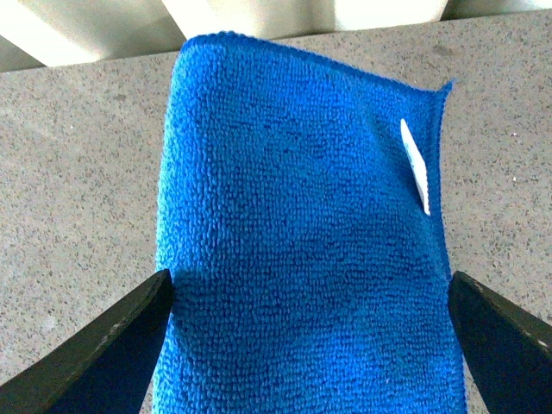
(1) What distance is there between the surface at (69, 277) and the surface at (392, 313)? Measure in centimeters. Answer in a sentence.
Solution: The vector from the surface at (69, 277) to the surface at (392, 313) has a length of 27.3 centimeters.
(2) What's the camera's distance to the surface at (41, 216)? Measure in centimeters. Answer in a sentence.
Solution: The depth of the surface at (41, 216) is 30.0 centimeters.
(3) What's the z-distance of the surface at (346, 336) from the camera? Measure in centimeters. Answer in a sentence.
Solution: The surface at (346, 336) sits 10.5 centimeters from the camera.
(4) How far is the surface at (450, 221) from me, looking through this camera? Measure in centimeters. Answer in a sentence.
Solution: The surface at (450, 221) appears at a camera distance of 24.8 centimeters.
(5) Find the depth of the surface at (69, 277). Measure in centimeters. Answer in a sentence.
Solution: From the viewpoint of this photo, the surface at (69, 277) is 28.4 centimeters away.
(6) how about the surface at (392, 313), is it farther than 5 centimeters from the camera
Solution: Yes
